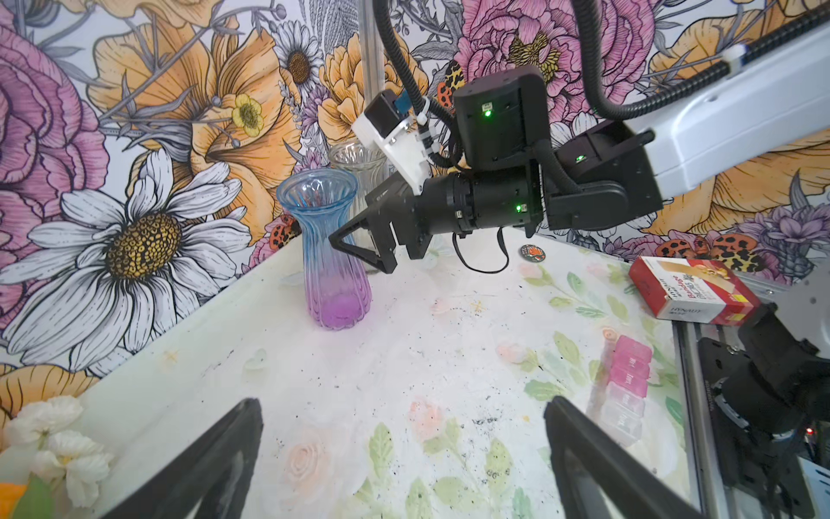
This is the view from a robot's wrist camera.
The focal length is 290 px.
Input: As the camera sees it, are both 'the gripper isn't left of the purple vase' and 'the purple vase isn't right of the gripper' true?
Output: yes
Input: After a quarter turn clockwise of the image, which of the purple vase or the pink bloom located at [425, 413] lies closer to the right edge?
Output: the purple vase
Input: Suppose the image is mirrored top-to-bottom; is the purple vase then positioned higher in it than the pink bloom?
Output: no
